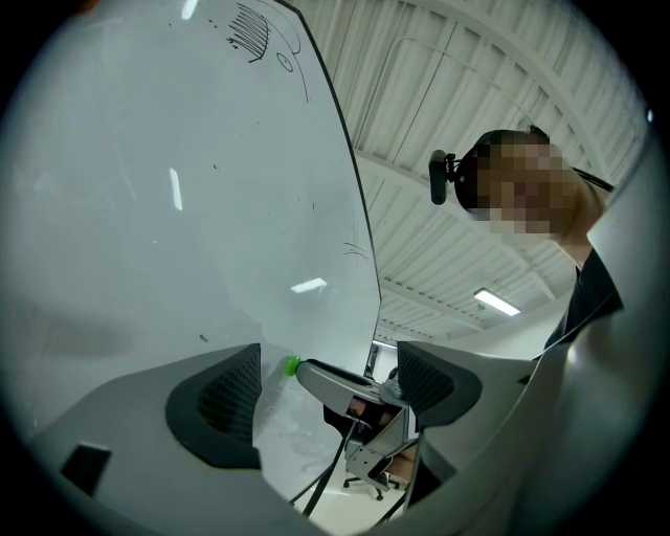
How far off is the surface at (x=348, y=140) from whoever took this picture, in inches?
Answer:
13.9 in.
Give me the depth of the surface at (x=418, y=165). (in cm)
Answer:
129.1 cm.
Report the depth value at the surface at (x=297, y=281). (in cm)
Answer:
21.7 cm.
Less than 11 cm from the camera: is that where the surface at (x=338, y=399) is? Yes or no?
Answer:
No.
